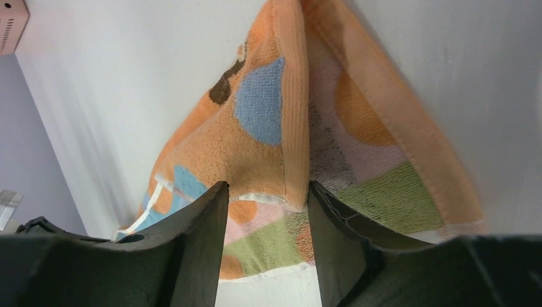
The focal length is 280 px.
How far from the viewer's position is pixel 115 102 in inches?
12.86

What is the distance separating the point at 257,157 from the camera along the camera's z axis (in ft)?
0.513

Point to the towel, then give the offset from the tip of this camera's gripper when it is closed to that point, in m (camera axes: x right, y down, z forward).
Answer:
(268, 116), offset (0.001, -0.037, -0.007)

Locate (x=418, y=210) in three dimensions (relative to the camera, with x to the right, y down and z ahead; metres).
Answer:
(0.068, 0.025, 0.125)

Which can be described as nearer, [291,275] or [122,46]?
[291,275]

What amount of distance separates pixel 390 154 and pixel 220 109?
0.103 meters

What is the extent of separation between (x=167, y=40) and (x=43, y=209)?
0.767m

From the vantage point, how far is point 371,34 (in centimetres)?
11.8

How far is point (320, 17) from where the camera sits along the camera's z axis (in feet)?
0.413

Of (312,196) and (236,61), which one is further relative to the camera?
(236,61)

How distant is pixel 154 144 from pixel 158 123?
3.2 cm

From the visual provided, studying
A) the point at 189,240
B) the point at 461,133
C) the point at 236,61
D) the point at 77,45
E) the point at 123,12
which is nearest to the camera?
the point at 189,240

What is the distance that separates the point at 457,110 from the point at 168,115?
0.222 meters

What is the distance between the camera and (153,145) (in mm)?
295

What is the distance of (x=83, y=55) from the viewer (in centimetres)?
34.9

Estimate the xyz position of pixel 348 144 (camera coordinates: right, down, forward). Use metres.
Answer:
(0.039, -0.005, 0.138)

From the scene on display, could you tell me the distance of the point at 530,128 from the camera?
9.4cm

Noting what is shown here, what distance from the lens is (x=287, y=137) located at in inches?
5.53
